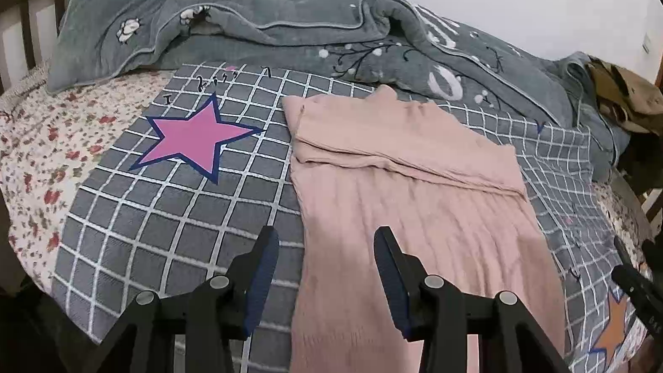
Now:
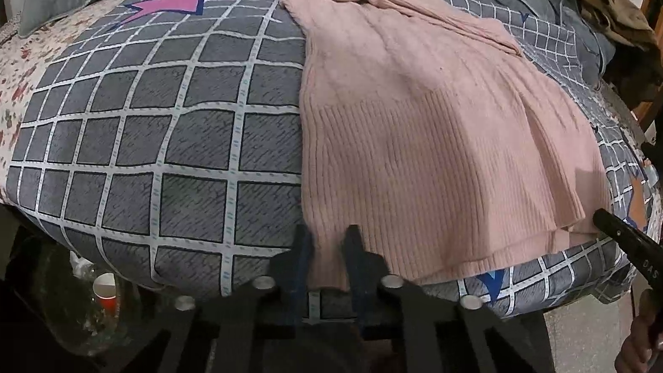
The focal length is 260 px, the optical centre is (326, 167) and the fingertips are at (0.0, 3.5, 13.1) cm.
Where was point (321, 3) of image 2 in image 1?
[326, 186]
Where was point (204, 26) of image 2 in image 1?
[219, 213]
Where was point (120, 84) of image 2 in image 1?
[153, 266]
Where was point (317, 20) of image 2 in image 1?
[318, 221]
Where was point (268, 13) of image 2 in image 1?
[277, 195]
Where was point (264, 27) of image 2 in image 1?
[271, 223]
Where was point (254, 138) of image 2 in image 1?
[258, 345]
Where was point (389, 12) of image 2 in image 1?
[392, 179]
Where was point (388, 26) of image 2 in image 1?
[385, 210]
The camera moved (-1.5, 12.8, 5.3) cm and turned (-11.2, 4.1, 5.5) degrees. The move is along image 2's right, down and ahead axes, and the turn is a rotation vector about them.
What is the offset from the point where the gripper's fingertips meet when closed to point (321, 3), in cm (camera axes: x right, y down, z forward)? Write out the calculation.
Same point in image 1: (326, 186)
Lens distortion: too large to triangulate
Estimated depth ≈ 22.5 cm
Right of the camera ≈ -0.5 cm
Down from the camera ≈ -16.6 cm
Offset = (right, down, depth) − fingertips = (-0.5, -16.6, 22.5) − (0.0, 3.5, 13.1) = (-0.5, -20.1, 9.4) cm
Is that point where the fingertips would close? no
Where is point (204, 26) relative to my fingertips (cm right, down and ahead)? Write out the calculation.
Same point in image 1: (219, 213)
Lens distortion: too large to triangulate
Estimated depth ≈ 18.0 cm
Right of the camera ≈ -10.4 cm
Down from the camera ≈ -12.0 cm
Offset = (right, down, depth) − fingertips = (-10.4, -12.0, 18.0) − (0.0, 3.5, 13.1) = (-10.4, -15.5, 4.9) cm
Is that point where the fingertips would close? no
